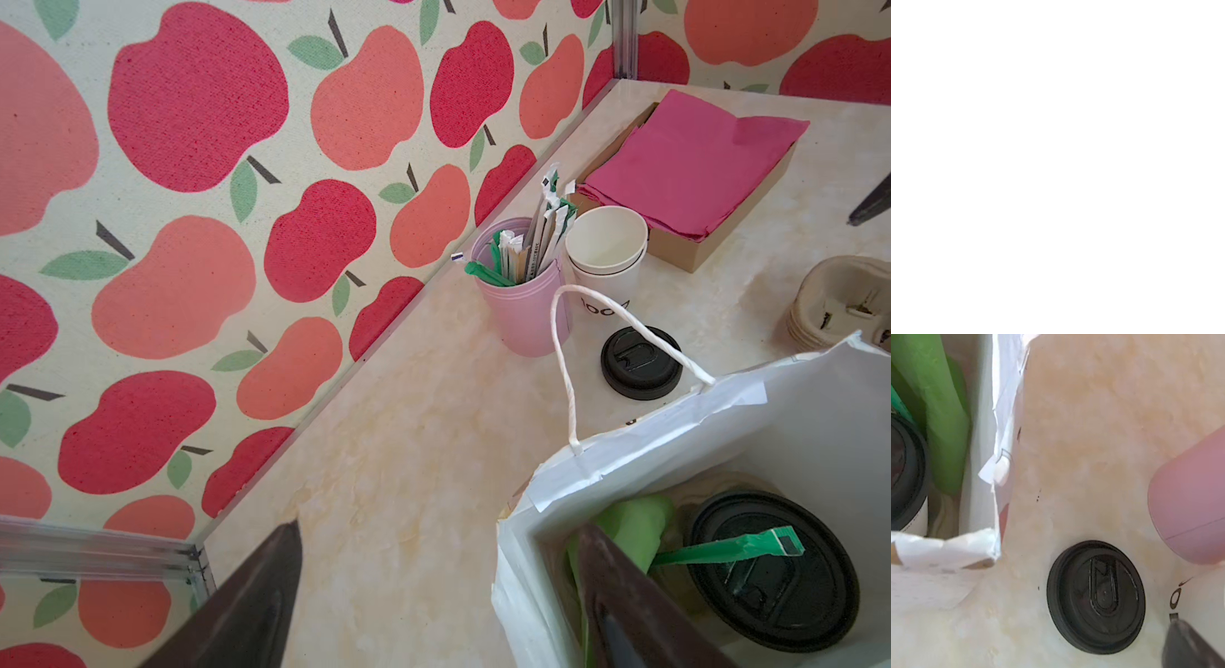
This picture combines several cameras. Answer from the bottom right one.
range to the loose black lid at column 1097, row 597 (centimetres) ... 38.8
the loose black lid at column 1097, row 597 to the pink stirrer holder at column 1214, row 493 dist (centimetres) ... 13.0
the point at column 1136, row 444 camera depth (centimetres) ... 47.4
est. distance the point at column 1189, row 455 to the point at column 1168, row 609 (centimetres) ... 14.0
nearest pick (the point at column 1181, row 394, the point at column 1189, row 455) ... point at column 1189, row 455
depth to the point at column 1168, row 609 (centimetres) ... 43.5
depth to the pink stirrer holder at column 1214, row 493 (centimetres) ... 36.1
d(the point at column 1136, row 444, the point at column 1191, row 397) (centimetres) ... 10.5
